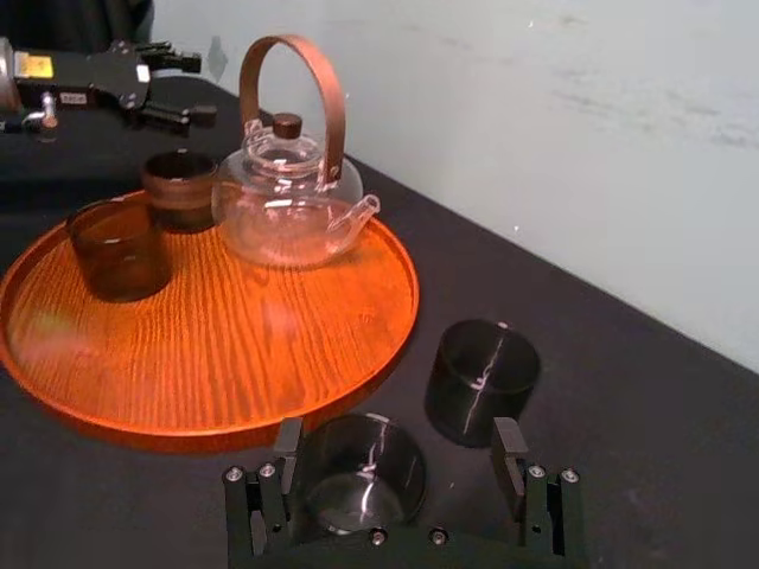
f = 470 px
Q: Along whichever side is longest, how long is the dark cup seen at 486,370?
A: Estimated 84mm.
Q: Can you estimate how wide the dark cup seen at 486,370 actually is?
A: That'd be about 59mm.
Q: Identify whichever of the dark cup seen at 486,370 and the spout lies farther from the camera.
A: Farther: the spout
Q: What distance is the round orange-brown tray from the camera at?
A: I'd say 326mm.
